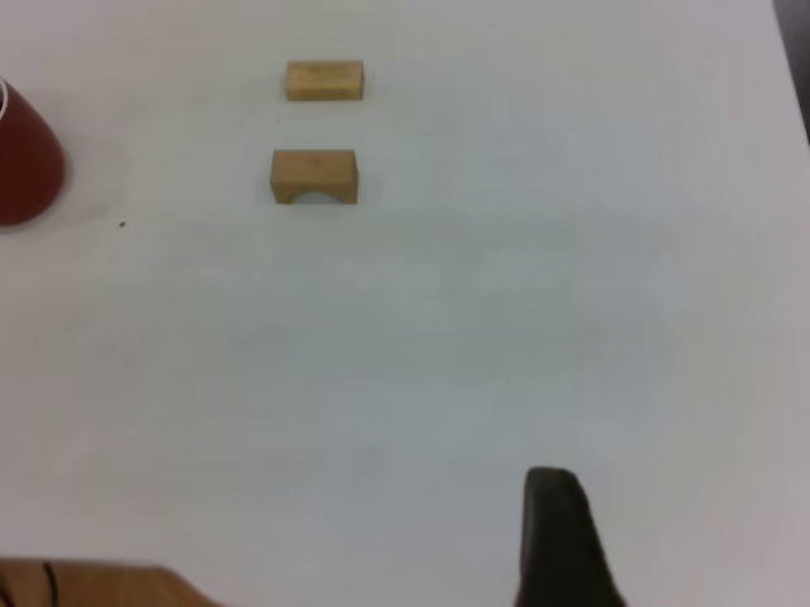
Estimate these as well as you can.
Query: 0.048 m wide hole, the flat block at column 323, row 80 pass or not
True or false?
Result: true
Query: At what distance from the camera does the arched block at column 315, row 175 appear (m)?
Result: 0.554 m
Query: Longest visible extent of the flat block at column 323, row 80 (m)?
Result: 0.063 m
